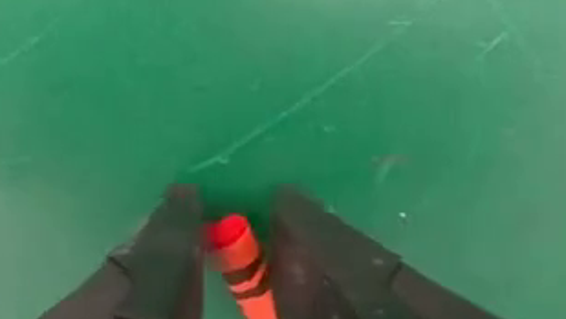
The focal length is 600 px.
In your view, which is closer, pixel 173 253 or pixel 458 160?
pixel 173 253

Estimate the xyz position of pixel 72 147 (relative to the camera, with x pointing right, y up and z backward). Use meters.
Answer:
(-0.037, 0.002, -0.100)

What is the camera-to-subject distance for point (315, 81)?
101 millimetres

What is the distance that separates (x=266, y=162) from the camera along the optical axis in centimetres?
10.5

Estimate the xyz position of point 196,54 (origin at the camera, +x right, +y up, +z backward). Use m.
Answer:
(-0.014, 0.017, -0.096)

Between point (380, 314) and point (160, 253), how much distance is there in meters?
0.028

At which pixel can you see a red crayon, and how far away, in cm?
[237,272], 10.9 cm

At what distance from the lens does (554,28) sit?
102mm

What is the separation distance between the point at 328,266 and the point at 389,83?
1.50 inches

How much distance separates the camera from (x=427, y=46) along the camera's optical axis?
0.101 m

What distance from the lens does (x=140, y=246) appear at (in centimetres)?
7.8

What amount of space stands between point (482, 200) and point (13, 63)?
0.085 meters

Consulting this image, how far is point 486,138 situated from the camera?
108 millimetres

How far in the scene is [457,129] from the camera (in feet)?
0.350

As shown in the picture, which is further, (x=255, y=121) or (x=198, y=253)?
(x=255, y=121)

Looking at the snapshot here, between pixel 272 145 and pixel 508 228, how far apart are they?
0.149 ft

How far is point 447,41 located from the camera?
0.101m
